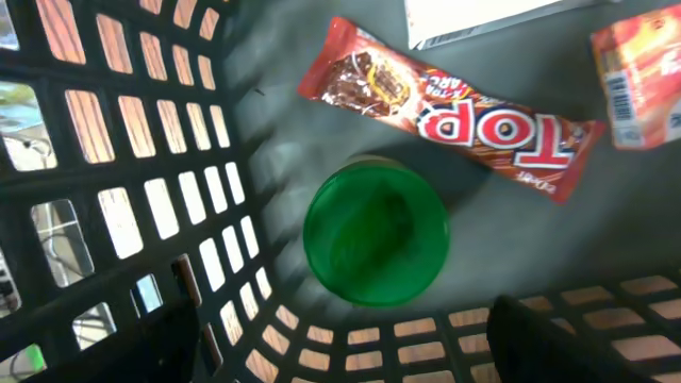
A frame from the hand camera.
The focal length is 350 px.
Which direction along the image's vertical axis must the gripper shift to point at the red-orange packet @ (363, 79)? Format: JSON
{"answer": "up"}

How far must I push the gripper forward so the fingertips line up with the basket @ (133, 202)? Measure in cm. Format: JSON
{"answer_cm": 5.1}

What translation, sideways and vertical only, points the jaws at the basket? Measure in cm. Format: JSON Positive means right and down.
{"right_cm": -8.3, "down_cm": -0.8}

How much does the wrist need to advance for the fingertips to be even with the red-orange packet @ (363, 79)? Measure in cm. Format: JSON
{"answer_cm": 15.3}

